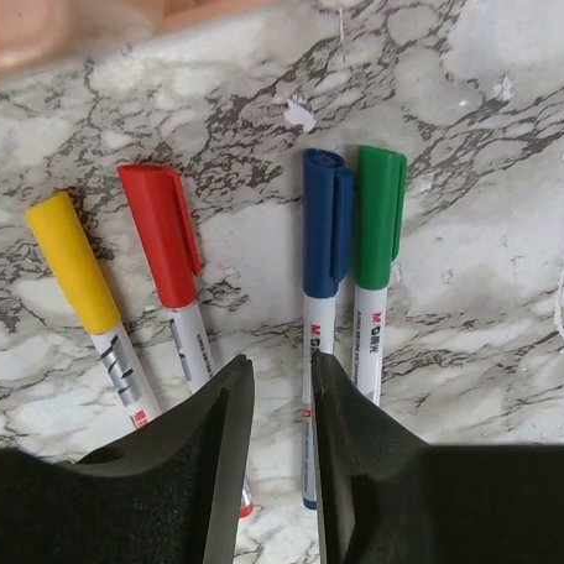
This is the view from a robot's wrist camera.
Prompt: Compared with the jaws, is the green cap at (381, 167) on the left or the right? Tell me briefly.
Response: Right, I think.

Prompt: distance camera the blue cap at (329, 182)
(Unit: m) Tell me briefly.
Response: The camera is 0.127 m from the blue cap at (329, 182).

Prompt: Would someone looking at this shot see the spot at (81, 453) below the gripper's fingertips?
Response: Yes.

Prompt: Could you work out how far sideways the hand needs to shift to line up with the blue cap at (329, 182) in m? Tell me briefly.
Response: 0.014 m right, roughly.

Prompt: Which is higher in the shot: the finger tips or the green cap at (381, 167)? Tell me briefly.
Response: In the shot, the green cap at (381, 167) appears higher than the finger tips.

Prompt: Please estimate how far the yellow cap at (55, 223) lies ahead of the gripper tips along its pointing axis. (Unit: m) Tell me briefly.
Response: Estimated 0.016 m.

